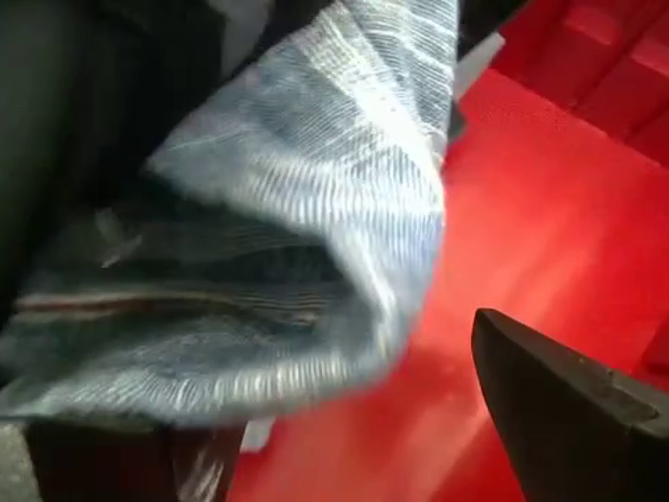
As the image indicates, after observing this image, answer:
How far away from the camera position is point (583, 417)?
6.8 cm

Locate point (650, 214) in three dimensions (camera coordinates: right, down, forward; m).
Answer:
(0.154, -0.018, 0.222)

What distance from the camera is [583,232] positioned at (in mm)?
221

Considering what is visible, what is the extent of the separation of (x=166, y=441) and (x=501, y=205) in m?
0.203

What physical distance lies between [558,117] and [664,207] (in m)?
0.067

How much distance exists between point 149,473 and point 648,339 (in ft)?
0.747

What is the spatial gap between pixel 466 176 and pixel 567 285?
0.071 m

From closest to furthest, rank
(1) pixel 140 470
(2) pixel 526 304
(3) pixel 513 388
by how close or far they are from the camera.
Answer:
(1) pixel 140 470
(3) pixel 513 388
(2) pixel 526 304

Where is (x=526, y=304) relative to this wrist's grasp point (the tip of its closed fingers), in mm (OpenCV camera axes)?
(83, 6, 105)

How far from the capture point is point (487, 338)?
3.84 inches

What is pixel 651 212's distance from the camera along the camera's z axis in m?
0.222

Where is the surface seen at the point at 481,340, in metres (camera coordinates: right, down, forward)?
(0.033, 0.020, 0.101)

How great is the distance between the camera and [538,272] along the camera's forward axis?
218 mm

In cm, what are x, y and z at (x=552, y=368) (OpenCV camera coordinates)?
(3.6, 2.0, 7.5)

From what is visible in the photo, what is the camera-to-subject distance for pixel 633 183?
0.739 feet

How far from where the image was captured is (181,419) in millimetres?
62

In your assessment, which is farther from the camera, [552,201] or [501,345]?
[552,201]

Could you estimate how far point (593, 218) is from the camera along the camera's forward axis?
22.3cm

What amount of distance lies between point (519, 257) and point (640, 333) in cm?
6.3

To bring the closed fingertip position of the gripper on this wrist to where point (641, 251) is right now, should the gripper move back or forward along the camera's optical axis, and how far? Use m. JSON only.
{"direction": "forward", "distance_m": 0.109}

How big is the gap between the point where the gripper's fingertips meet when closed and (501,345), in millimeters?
31

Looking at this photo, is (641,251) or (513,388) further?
(641,251)

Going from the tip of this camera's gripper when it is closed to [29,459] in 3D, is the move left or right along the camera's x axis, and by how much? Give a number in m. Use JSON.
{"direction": "left", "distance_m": 0.032}

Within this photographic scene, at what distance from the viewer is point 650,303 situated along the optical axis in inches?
8.35

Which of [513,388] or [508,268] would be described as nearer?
[513,388]

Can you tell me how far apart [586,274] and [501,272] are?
1.58 inches

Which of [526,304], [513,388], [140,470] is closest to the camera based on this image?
[140,470]
